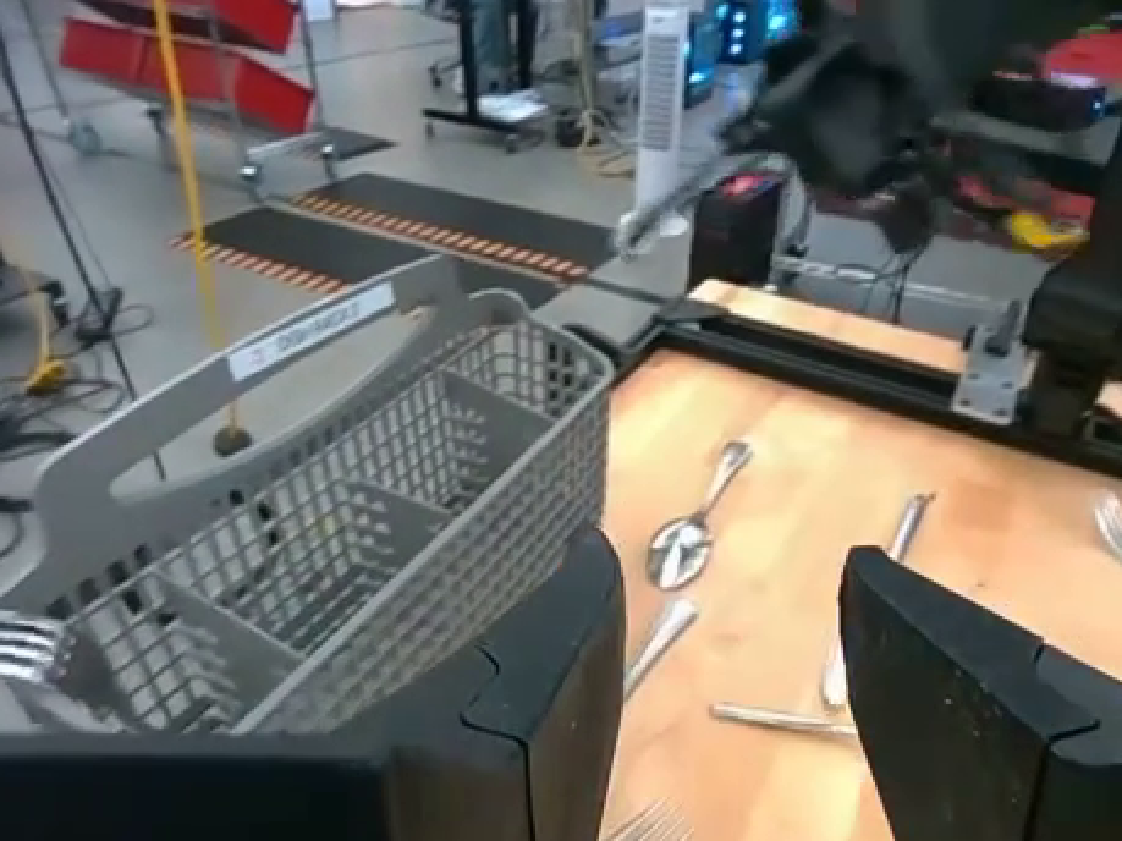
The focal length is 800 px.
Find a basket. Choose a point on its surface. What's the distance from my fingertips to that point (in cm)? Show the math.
Where the fingertips would meet: at (740, 586), depth: about 11.0 cm
Basket: at (272, 585), depth: about 38.2 cm
Forward = object depth - fingertip depth = 38.2 - 11.0 = 27.2 cm
Right of the fingertips: about -20.1 cm
Down from the fingertips: about 4.8 cm
Distance = sqrt(forward^2 + right^2 + down^2) = sqrt(27.2^2 + (-20.1)^2 + 4.8^2) = 34.2 cm
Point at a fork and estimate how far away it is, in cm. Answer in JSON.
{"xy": [1118, 534], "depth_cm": 58.8}
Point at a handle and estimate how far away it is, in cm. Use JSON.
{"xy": [678, 612], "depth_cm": 50.3}
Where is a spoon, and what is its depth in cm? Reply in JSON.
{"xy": [678, 546], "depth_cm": 54.7}
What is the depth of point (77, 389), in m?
2.081
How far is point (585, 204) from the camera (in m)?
3.447
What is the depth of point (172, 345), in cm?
229.5
